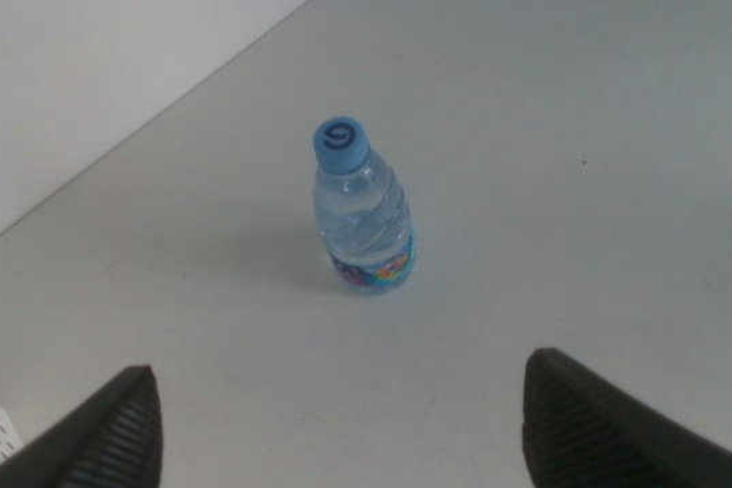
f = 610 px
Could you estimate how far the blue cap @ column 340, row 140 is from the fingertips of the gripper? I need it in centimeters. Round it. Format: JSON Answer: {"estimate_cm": 25}
